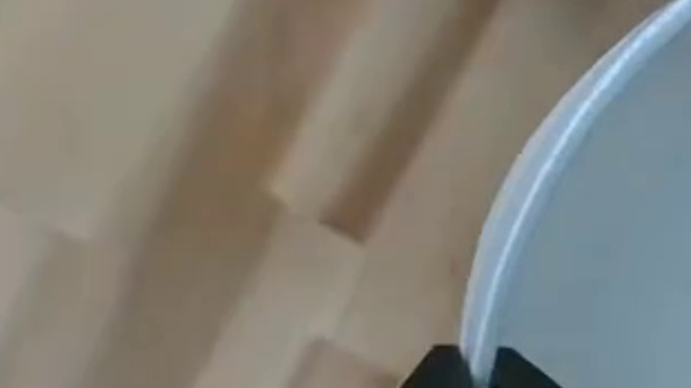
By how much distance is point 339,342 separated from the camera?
28.6 centimetres

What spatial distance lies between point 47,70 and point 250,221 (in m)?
0.09

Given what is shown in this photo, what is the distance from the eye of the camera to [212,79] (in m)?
0.27

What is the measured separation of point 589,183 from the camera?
11.8 cm

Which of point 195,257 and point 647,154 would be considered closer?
point 647,154

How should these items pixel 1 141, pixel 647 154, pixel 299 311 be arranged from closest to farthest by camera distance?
pixel 647 154, pixel 1 141, pixel 299 311

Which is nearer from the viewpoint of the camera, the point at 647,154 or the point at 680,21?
the point at 680,21

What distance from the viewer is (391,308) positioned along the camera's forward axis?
0.29m

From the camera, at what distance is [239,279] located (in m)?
0.28

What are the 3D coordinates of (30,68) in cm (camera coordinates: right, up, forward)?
(-10.6, 4.2, 26.1)

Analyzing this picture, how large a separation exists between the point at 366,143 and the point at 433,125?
0.091 feet

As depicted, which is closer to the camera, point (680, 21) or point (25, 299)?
point (680, 21)

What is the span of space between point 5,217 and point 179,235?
58 mm

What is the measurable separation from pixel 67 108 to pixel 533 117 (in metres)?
0.17

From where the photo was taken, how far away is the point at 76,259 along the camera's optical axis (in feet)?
0.88

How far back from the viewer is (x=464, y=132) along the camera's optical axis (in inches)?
11.34

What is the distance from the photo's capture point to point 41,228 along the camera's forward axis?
265mm

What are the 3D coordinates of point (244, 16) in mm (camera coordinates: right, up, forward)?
(-35, 63, 271)

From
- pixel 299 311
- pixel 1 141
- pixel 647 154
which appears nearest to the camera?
pixel 647 154

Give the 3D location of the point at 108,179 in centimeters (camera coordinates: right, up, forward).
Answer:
(-8.4, 0.4, 26.8)

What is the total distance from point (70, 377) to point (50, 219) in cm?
5.9

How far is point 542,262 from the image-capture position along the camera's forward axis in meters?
0.12
